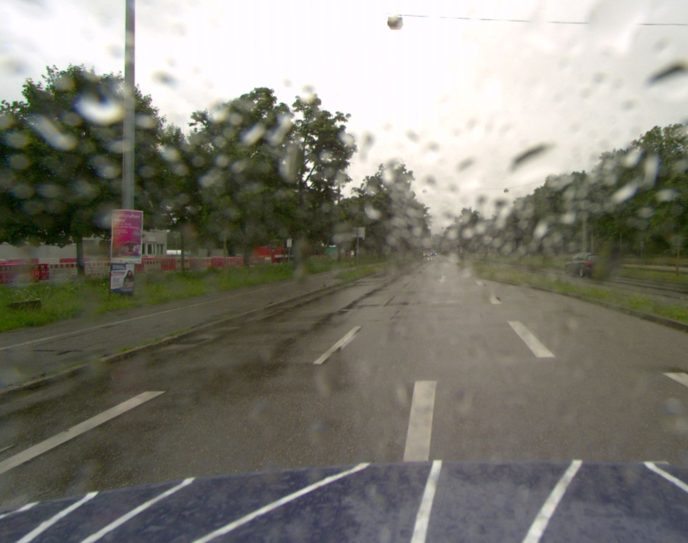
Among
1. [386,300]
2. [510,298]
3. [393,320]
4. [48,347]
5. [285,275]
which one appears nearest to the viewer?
[48,347]

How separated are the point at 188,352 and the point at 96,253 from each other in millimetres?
46121

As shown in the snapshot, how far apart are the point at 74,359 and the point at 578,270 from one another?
24.4 m

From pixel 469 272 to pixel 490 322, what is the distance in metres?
19.9

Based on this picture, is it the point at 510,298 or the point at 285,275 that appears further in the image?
the point at 285,275

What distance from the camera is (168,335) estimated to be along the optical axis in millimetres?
9618

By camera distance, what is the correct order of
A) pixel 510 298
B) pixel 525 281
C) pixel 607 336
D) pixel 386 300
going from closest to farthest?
pixel 607 336
pixel 510 298
pixel 386 300
pixel 525 281

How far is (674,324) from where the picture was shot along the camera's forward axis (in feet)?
23.2

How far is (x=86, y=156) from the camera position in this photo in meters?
20.4

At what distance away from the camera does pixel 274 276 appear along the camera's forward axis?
988 inches

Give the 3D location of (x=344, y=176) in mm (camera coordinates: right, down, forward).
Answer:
(350, -6916, 30602)

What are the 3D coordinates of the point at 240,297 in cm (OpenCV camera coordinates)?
(-349, 92, 1636)

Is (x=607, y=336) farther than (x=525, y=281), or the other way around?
(x=525, y=281)

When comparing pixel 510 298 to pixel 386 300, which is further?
pixel 386 300

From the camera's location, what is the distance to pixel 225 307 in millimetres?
13733

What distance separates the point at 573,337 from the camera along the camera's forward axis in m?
6.98

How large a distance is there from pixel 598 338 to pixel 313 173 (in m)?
24.8

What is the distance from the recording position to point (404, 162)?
43719mm

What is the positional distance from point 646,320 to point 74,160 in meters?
23.6

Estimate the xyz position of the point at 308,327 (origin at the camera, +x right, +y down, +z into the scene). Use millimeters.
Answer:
(-688, 1296, 10189)

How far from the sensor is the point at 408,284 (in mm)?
20505

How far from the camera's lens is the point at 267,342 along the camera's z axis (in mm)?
8840

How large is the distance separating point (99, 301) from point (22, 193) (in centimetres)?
975
